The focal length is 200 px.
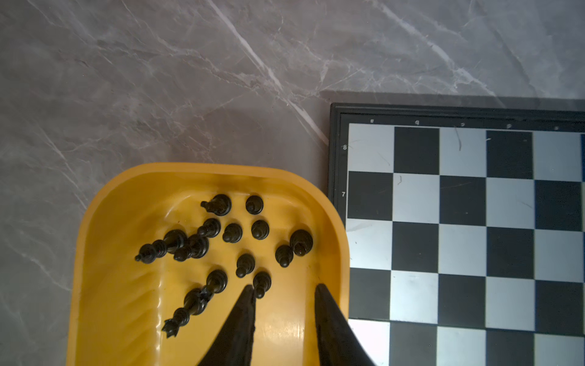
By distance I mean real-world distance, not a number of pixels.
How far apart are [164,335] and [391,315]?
0.193m

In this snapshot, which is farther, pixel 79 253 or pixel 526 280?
pixel 526 280

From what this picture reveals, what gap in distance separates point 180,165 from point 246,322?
9.0cm

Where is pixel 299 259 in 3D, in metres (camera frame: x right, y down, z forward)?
(0.011, 0.065, 0.179)

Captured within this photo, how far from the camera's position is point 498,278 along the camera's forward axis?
0.513 ft

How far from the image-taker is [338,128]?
0.542ft

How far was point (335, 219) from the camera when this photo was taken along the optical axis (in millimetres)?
119

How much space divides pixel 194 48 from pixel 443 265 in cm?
27.9

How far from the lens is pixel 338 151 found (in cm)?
16.5

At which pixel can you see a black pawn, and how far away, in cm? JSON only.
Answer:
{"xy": [261, 283], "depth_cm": 17.0}

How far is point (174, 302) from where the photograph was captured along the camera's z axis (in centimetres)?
18.3

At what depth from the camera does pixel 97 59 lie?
20.1 centimetres

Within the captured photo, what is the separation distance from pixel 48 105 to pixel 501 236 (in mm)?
417

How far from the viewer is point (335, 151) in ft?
0.545

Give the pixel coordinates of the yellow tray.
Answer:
(206, 168)

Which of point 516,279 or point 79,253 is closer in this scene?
point 79,253

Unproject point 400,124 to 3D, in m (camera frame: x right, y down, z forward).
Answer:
(0.092, -0.041, 0.165)

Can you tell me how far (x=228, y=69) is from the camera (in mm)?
195

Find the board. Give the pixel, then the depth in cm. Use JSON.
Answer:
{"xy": [462, 222], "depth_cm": 15.9}
